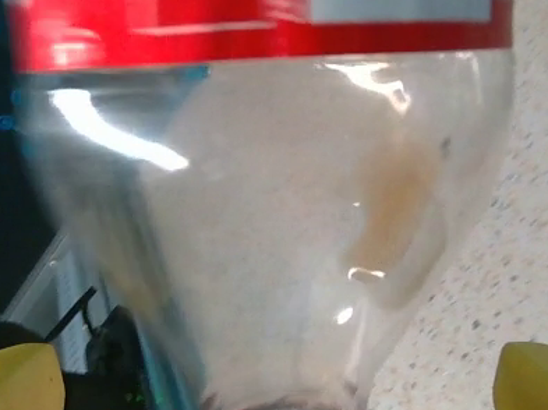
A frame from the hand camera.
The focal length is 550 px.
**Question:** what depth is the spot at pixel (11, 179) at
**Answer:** 24.8 in

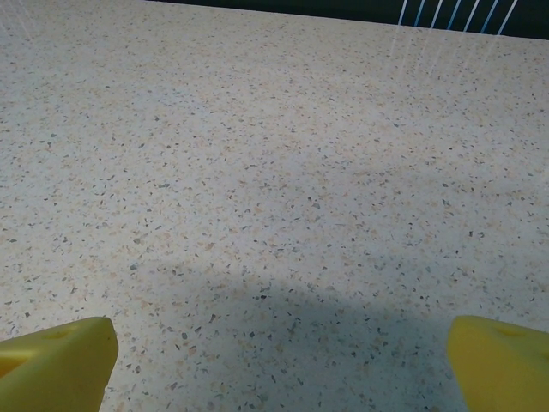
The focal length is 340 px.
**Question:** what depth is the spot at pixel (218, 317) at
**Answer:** 6.7 in

